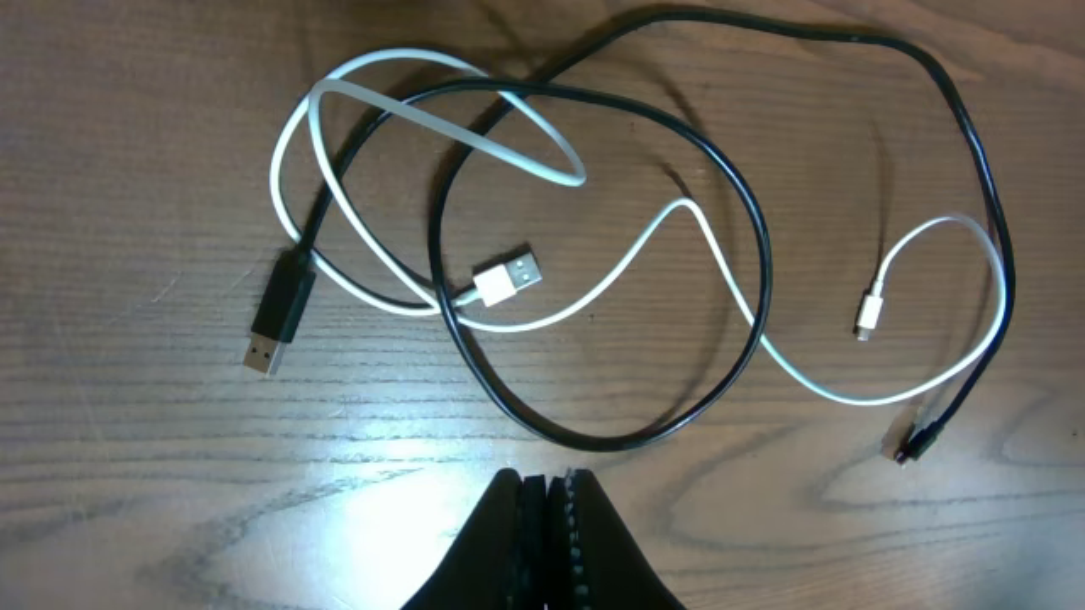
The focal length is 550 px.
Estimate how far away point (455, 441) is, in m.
0.236
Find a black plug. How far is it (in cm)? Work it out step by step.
Pixel: (292, 278)
Edge pixels: (261, 303), (301, 318)
Size in pixels = sqrt((301 - 261)**2 + (318 - 303)**2) = 43 px
Actual size ~ 1.4 cm
Depth = focal length * actual size / size in pixels = 550 * 1.4 / 43 = 17.9 cm
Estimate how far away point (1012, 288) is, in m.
0.318
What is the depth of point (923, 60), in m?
0.263
